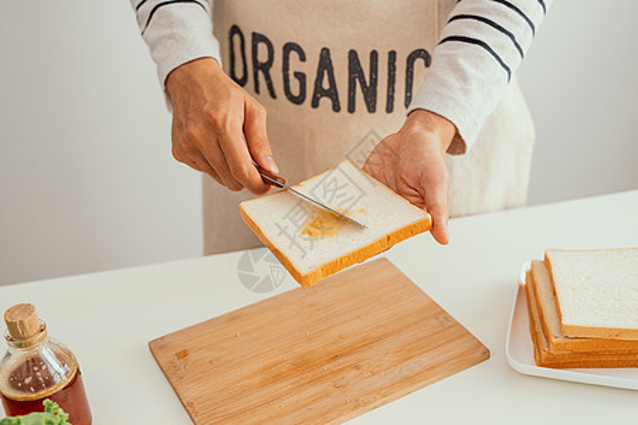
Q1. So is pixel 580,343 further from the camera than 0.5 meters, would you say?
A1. yes

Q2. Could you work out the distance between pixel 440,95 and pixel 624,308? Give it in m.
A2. 0.21

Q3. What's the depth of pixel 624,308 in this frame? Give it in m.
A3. 0.65

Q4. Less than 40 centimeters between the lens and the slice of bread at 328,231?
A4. no

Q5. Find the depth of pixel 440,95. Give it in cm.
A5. 74

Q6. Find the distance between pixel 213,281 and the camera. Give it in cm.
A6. 76

